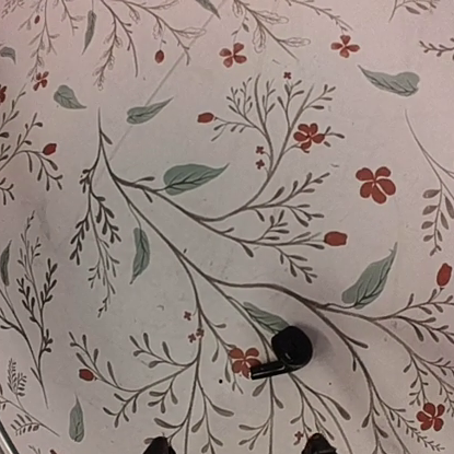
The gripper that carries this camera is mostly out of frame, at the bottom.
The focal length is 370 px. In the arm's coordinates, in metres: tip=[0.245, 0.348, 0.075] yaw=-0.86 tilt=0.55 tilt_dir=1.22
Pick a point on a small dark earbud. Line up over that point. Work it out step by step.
Small dark earbud: at (292, 347)
Spot straight below the gripper: (280, 382)
Error right in the picture ≈ 0.006 m
Error up in the picture ≈ 0.018 m
Picture right, in the arm's axes = (cos(yaw), sin(yaw)) = (cos(-0.86), sin(-0.86)) = (0.652, -0.758)
Picture up, in the arm's axes = (-sin(yaw), cos(yaw)) = (0.758, 0.652)
Move = error right × picture right + error up × picture up = 0.006 × (0.652, -0.758) + 0.018 × (0.758, 0.652) = (0.018, 0.007) m
Goal = tip + move = (0.245, 0.348) + (0.018, 0.007) = (0.263, 0.355) m
Distance to move = √(0.018² + 0.007²) = 0.019 m
Already lined up (within 0.02 m)? 0.019 < 0.02, so yes
